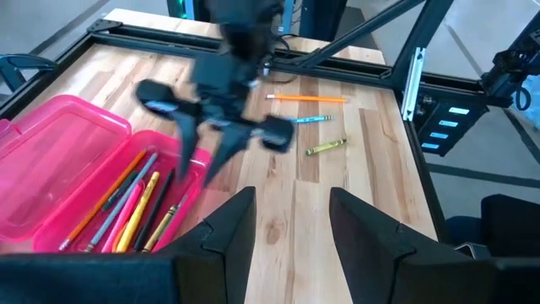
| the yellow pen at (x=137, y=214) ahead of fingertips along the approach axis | 22.3 cm |
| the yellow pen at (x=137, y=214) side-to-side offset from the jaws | Left: 19.3 cm |
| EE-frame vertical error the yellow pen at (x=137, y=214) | Down: 14.8 cm |
